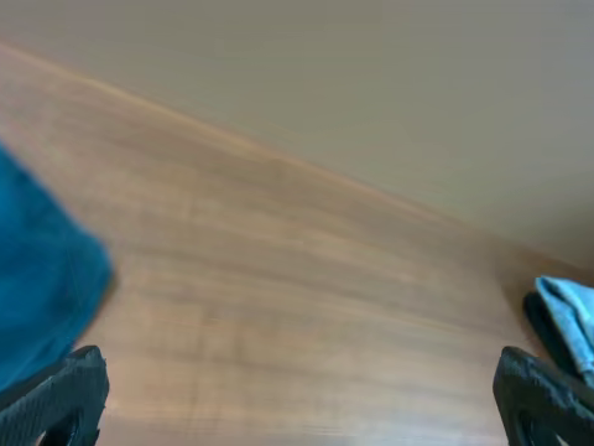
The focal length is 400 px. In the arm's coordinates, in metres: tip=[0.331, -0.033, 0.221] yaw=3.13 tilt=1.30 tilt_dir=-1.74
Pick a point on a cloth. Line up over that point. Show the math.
Cloth: pixel (10, 268)
Spot straight below the gripper: below the picture
Offset right in the picture: about -0.107 m
Offset up in the picture: about 0.107 m
Picture right, in the arm's axes = (cos(yaw), sin(yaw)) = (cos(3.13), sin(3.13)) = (-1.000, 0.012)
Picture up, in the arm's axes = (-sin(yaw), cos(yaw)) = (-0.012, -1.000)
Move = offset right * picture right + offset up * picture up = -0.107 * (-1.000, 0.012) + 0.107 * (-0.012, -1.000) = (0.106, -0.108) m
New position = tip + move = (0.331, -0.033) + (0.106, -0.108) = (0.437, -0.141) m
Length of the move = sqrt(0.106^2 + (-0.108)^2) = 0.151 m
Already lined up (within 0.02 m)? 0.151 >= 0.02, so no
